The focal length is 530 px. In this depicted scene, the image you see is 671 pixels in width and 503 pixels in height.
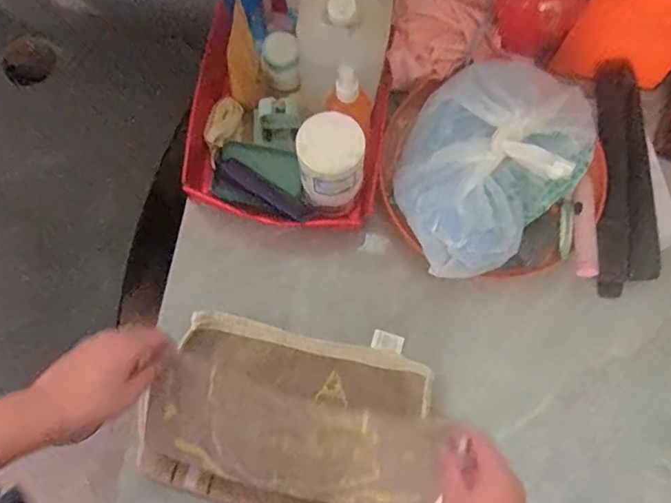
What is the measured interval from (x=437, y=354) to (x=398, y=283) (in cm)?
10.6

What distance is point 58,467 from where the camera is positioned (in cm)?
113.2

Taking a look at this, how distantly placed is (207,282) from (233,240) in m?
0.068

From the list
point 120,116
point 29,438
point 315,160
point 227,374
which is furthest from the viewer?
point 120,116

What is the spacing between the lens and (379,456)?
525 millimetres

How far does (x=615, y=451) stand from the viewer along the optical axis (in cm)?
66.0

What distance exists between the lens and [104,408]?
452mm

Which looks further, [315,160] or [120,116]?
[120,116]

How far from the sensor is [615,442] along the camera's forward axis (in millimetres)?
664

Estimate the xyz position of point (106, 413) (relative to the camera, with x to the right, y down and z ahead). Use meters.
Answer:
(-0.197, 0.139, 0.456)

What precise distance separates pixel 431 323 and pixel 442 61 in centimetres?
35.0

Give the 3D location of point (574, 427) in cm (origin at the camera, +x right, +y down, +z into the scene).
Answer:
(29.8, 22.0, 66.8)

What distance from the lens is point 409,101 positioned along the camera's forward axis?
72.7 cm

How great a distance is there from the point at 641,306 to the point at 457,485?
402 millimetres

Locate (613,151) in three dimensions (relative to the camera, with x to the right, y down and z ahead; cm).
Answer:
(37.0, -13.3, 71.6)

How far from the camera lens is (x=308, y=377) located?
26.45 inches

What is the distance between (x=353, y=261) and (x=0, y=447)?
448 mm

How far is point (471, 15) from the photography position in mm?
686

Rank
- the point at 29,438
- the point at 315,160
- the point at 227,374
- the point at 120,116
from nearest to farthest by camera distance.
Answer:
the point at 29,438, the point at 315,160, the point at 227,374, the point at 120,116

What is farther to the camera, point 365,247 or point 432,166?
point 365,247

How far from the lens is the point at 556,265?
67.6 centimetres

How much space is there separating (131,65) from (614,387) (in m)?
0.881

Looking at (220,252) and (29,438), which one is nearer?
(29,438)
